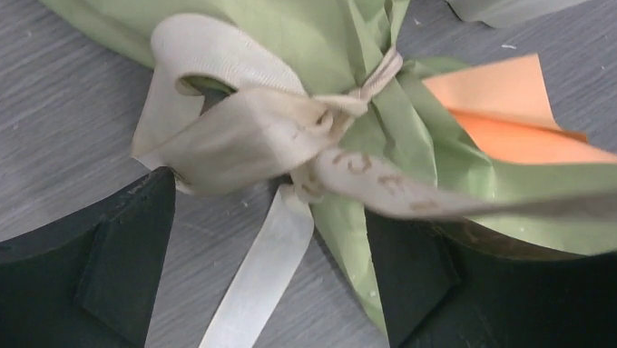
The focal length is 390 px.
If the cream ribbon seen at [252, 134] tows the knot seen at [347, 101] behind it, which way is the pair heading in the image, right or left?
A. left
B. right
A
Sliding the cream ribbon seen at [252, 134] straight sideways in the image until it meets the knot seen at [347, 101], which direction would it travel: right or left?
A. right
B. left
A
